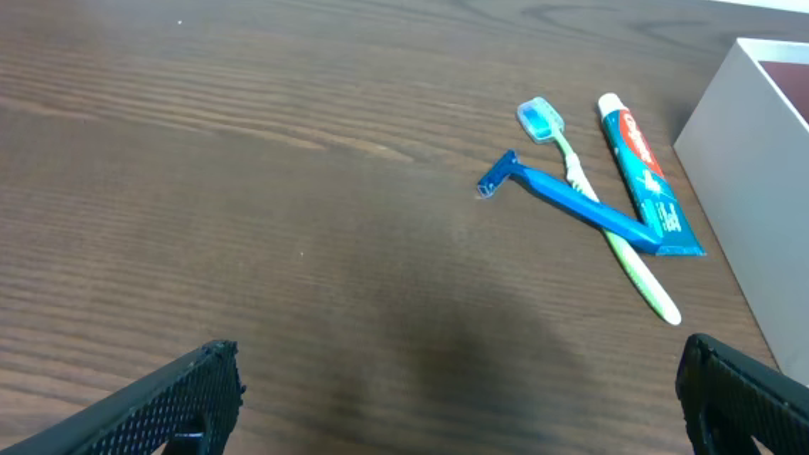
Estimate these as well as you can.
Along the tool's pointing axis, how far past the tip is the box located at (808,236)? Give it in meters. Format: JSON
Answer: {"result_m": 0.12}
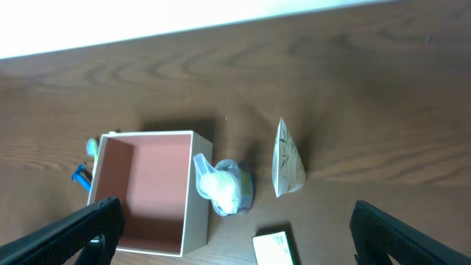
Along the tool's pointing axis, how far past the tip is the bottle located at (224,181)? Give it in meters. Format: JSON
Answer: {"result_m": 0.19}
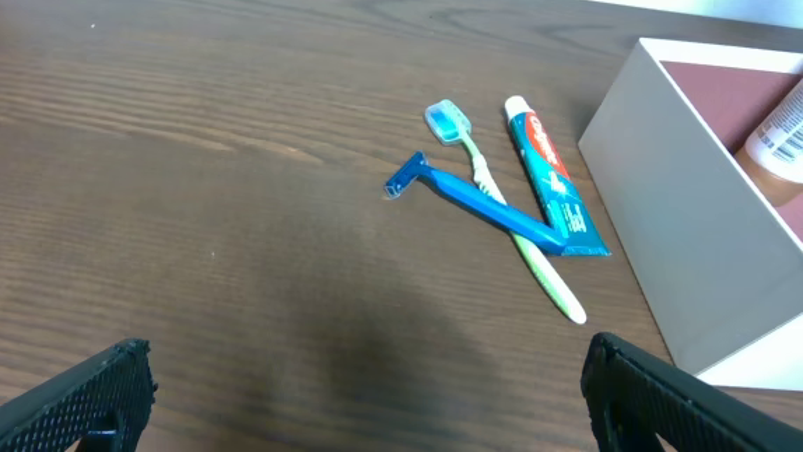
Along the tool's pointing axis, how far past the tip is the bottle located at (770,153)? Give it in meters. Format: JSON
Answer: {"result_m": 0.22}
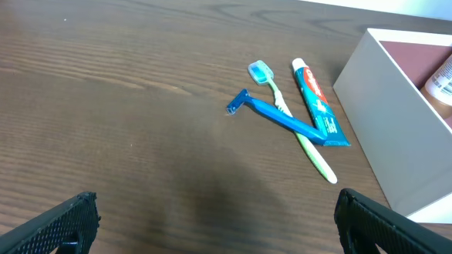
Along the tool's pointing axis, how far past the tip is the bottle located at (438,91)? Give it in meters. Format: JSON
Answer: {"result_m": 0.22}
